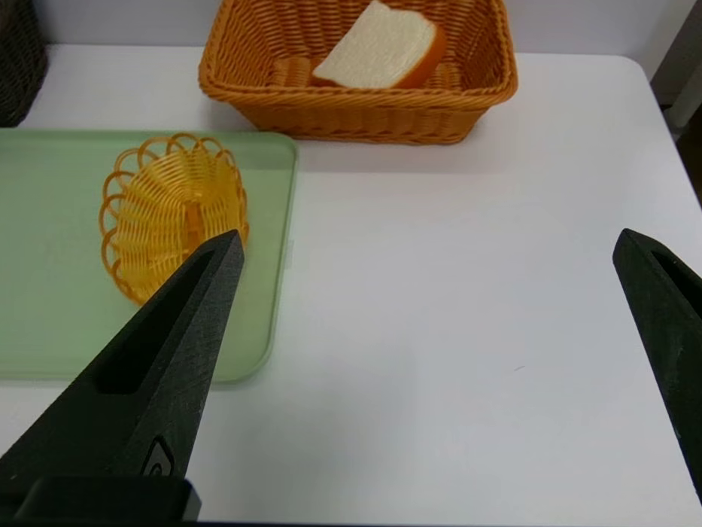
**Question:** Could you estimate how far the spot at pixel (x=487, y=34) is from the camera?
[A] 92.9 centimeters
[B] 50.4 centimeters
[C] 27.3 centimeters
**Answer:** [B] 50.4 centimeters

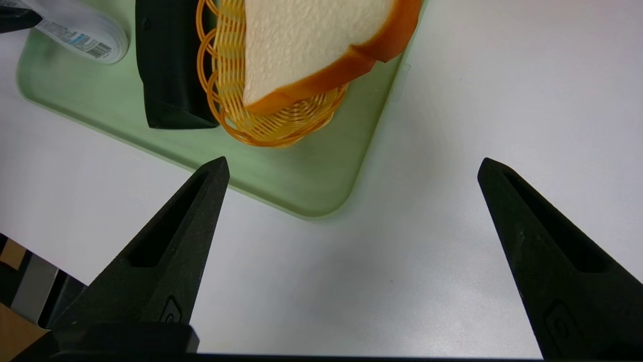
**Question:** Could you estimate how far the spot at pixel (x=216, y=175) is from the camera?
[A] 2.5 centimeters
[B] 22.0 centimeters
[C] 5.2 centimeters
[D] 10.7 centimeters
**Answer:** [D] 10.7 centimeters

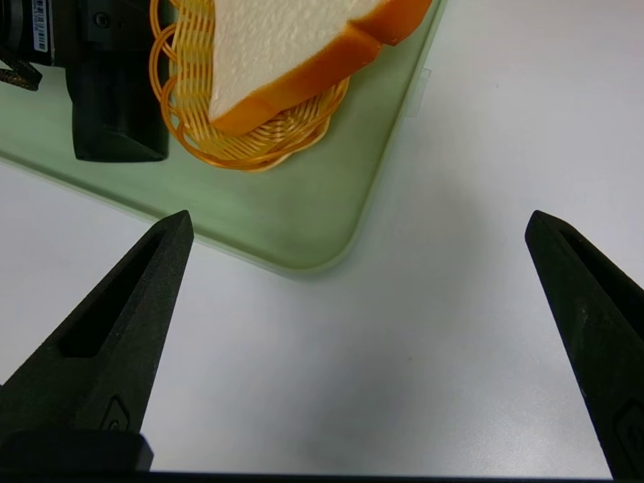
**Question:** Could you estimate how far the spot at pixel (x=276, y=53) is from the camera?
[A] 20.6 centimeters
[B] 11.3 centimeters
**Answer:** [A] 20.6 centimeters

